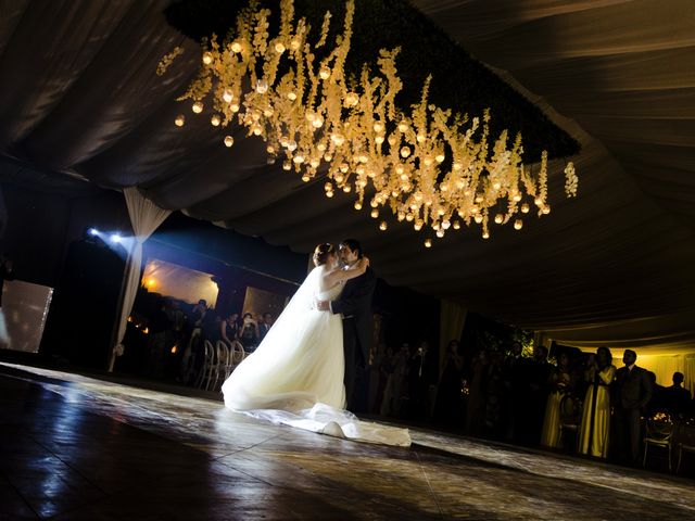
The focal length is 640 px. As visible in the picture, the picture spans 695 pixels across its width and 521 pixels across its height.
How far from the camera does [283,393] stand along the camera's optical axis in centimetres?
479

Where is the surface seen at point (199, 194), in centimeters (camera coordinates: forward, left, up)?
(909, 210, 93)

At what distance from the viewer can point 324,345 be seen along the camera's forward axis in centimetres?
505

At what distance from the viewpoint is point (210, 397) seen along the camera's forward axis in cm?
628

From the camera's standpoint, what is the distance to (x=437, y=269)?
11.9 metres

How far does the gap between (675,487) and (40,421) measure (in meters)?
4.09

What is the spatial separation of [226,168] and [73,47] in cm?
273

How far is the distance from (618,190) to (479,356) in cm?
371

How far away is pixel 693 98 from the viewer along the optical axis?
4.95 m

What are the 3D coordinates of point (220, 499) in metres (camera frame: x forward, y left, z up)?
(1.40, 0.28, -0.52)

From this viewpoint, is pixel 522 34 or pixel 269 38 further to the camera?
pixel 269 38

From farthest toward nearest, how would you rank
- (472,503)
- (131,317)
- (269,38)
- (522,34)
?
(131,317)
(269,38)
(522,34)
(472,503)

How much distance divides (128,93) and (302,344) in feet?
11.2

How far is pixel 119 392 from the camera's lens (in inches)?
181

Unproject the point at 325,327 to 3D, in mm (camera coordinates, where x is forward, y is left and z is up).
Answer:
(5094, 177, -531)

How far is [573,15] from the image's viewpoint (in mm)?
4148

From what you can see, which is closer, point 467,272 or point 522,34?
point 522,34

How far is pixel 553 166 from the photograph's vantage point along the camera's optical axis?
741 cm

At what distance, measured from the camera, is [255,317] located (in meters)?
12.9

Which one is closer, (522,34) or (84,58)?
(522,34)

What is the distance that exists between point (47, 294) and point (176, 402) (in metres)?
5.94

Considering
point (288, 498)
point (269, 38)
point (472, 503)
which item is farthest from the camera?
point (269, 38)

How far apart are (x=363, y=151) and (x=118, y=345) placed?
494 cm
